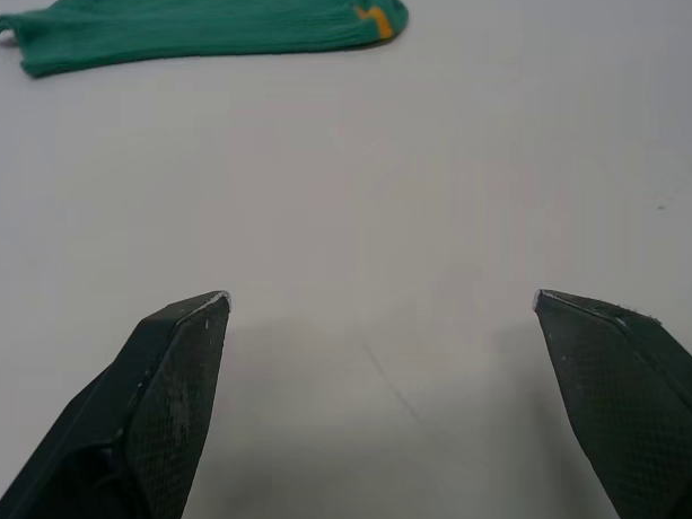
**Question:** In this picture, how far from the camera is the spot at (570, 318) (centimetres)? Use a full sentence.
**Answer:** Along the camera's viewing axis, the spot at (570, 318) is 8.6 cm out.

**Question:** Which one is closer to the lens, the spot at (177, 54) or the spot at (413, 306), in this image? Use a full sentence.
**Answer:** Between the spot at (177, 54) and the spot at (413, 306), the one closer to the camera is the spot at (413, 306).

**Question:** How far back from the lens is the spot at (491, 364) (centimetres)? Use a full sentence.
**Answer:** Looking through the camera, the spot at (491, 364) is about 11.1 cm away.

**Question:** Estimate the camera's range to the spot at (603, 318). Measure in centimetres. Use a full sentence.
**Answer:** Relative to the camera, the spot at (603, 318) sits at a depth of 7.5 cm.

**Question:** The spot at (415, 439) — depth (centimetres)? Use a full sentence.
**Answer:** The spot at (415, 439) sits 10.1 cm from the camera.

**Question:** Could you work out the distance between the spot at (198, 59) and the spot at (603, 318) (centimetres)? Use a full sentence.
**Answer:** The real-world distance between the spot at (198, 59) and the spot at (603, 318) is approximately 21.9 cm.

